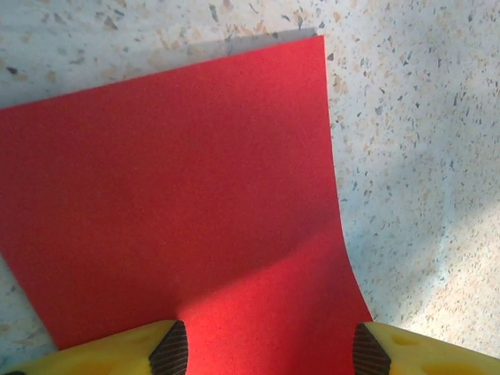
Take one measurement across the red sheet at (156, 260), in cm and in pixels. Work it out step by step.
True size: about 9.7 cm
Opposite edges: (21, 283), (340, 229)
Apparent size = sqrt((340 - 21)^2 + (283 - 229)^2) = 324 px
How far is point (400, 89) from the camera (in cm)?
13.6
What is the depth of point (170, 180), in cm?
8.4
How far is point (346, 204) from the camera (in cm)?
13.0
